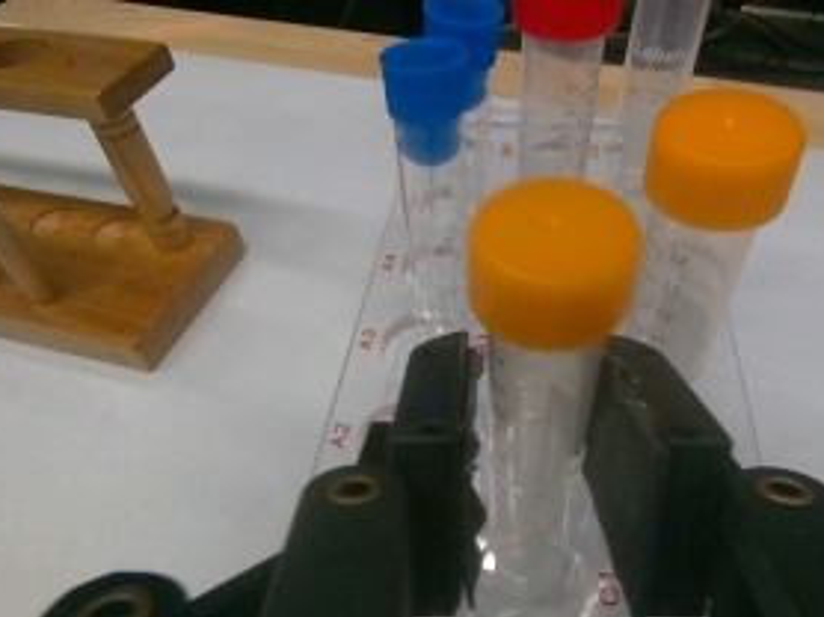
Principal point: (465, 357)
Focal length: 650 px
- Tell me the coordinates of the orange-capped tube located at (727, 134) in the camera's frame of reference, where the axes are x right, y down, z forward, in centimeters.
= [3.6, -3.0, 8.7]
